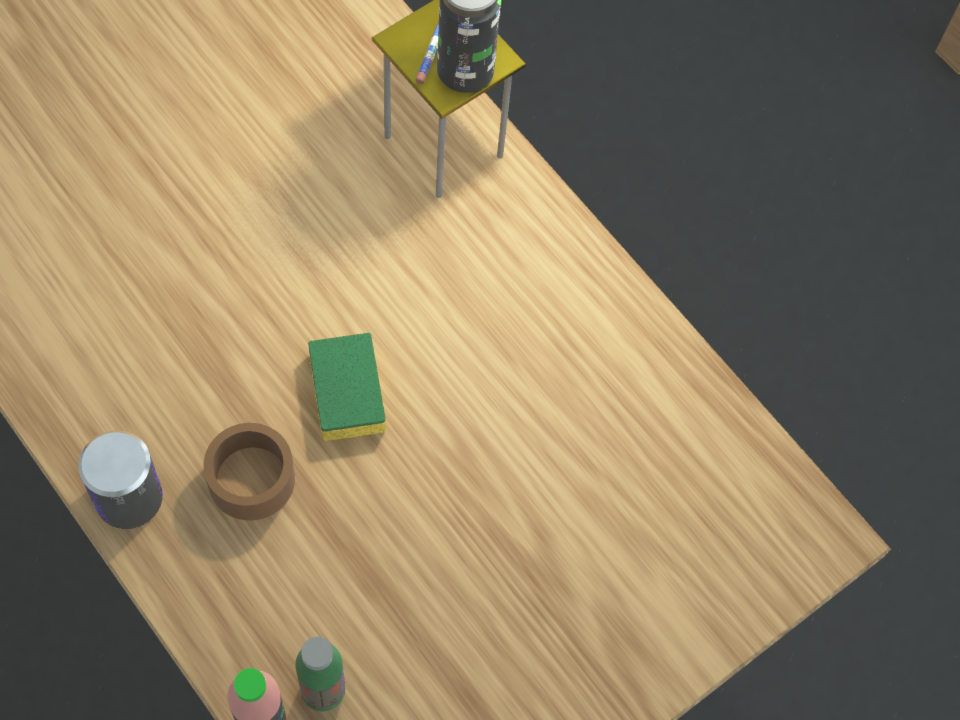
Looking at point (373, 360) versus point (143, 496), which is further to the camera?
point (373, 360)

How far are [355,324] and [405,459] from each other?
0.177 meters

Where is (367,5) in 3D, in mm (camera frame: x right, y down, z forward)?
(-143, -451, 2114)

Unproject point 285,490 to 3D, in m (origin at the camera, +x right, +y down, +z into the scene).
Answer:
(-0.210, 0.141, 1.796)

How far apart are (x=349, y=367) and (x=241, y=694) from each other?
0.428m

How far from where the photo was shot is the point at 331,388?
6.069 feet

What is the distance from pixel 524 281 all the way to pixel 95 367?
19.86 inches

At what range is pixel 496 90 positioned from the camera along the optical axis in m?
3.054

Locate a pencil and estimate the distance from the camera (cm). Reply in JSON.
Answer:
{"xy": [428, 58], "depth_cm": 183.3}

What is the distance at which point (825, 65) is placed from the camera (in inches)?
122.54

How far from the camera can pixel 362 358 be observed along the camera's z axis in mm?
1867

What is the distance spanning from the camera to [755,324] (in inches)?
113.21

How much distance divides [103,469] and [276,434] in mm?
194

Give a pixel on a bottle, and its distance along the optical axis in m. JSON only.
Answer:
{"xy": [320, 674], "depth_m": 1.622}

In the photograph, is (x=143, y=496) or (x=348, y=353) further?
(x=348, y=353)

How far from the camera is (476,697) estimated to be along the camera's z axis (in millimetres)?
1746

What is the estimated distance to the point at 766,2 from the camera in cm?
316.8

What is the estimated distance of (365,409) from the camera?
1841mm
